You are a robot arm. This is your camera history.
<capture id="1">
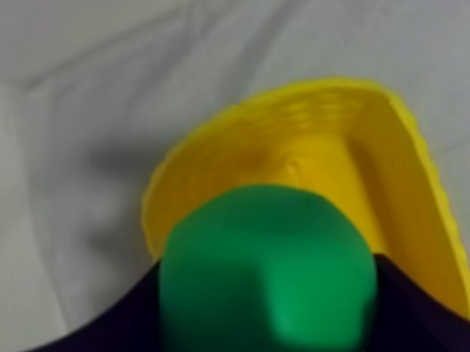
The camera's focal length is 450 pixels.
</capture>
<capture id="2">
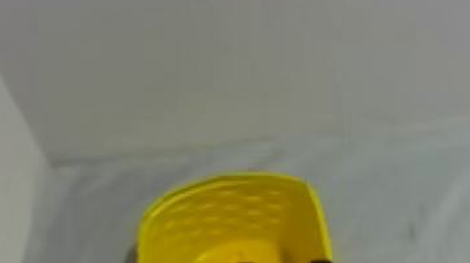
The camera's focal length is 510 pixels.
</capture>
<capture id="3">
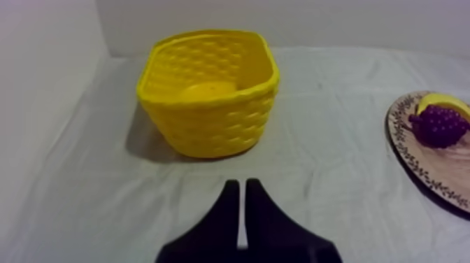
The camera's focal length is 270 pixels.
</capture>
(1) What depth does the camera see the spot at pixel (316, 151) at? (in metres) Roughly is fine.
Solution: 0.39 m.
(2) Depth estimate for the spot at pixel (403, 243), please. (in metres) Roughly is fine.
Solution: 0.26 m.
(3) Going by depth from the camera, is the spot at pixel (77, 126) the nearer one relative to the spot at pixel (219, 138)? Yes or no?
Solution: No.
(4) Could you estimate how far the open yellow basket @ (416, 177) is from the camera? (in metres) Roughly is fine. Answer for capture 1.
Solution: 0.27 m.
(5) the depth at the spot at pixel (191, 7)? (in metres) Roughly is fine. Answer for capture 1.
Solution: 0.44 m.
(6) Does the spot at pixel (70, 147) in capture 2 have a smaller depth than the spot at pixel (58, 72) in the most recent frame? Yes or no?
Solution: No.
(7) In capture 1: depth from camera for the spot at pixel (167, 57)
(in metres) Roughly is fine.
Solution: 0.44 m.
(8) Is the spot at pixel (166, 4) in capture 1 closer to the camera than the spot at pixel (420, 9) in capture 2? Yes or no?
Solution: Yes.
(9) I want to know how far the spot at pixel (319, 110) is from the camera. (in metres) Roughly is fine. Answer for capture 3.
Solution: 0.47 m.
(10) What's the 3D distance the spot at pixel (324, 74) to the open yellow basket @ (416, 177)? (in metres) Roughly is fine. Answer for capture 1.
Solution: 0.16 m.
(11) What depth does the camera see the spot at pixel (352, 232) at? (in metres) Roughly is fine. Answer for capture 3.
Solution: 0.29 m.
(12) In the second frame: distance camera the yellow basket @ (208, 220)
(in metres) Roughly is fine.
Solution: 0.59 m.
